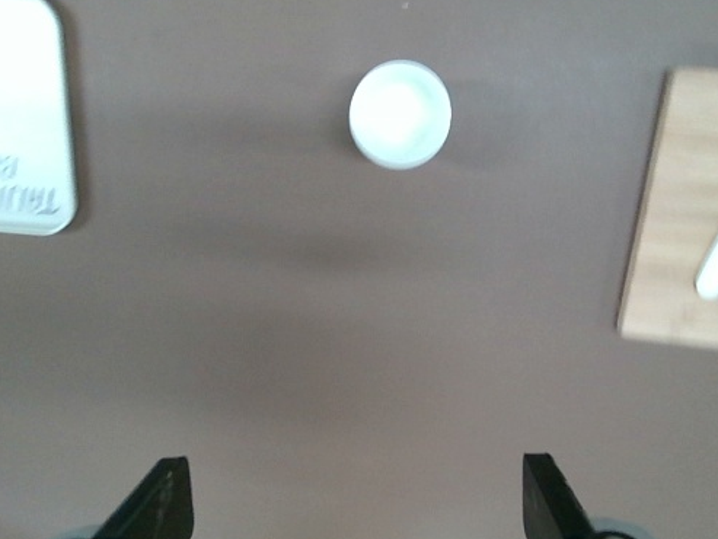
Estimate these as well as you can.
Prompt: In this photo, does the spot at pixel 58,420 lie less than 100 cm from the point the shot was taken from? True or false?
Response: true

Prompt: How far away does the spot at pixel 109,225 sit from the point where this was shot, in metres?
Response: 0.567 m

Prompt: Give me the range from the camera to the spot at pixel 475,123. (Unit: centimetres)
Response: 49.0 cm

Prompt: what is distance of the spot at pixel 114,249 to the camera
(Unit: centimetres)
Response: 57.3 cm

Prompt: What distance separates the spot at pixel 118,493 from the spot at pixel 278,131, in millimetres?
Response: 451 mm

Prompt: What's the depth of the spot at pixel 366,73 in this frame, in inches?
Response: 19.4 in

